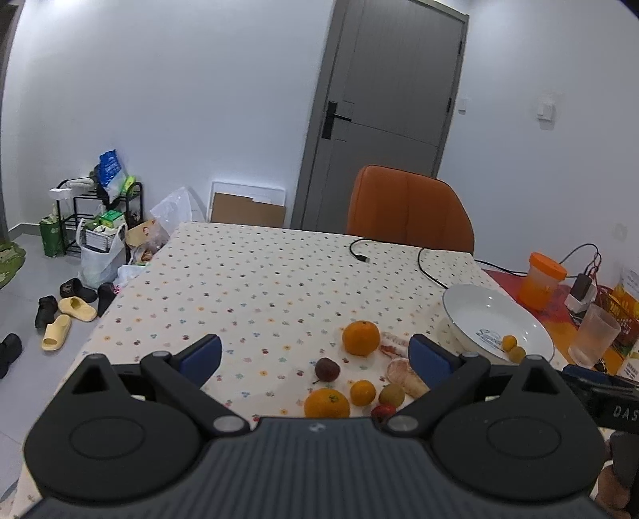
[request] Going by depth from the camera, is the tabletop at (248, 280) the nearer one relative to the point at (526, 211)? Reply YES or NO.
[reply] YES
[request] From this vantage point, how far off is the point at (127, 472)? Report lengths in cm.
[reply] 3.7 cm
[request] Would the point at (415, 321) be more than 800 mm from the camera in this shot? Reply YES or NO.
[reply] NO
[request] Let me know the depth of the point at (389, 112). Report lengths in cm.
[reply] 161.0 cm
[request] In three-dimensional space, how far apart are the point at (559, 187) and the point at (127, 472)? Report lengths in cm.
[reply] 132.8 cm
